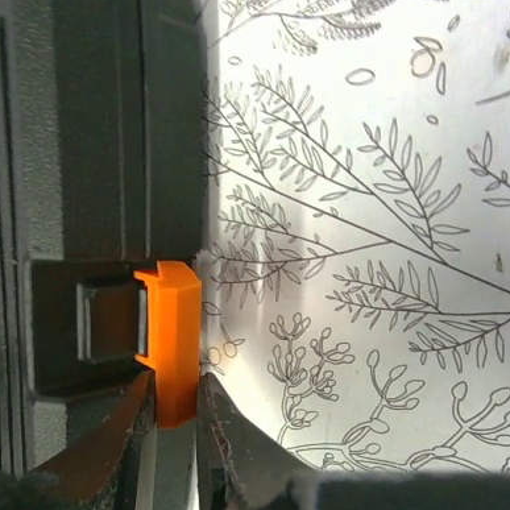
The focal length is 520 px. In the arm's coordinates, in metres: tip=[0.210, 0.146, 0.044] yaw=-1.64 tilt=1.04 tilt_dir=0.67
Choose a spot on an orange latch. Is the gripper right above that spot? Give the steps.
Orange latch: at (173, 286)
Going straight down, the gripper lands at: (265, 359)
Error right in the image ≈ 0.003 m
Error up in the image ≈ 0.028 m
Image right, in the arm's axes = (cos(yaw), sin(yaw)) = (cos(-1.64), sin(-1.64)) = (-0.069, -0.998)
Image up, in the arm's axes = (-sin(yaw), cos(yaw)) = (0.998, -0.069)
Move = error right × image right + error up × image up = 0.003 × (-0.069, -0.998) + 0.028 × (0.998, -0.069) = (0.028, -0.005) m
Goal = tip + move = (0.210, 0.146) + (0.028, -0.005) = (0.238, 0.141) m
Distance to move = √(0.028² + (-0.005)²) = 0.028 m
Lined up (within 0.02 m)? 0.028 ≥ 0.02, so no
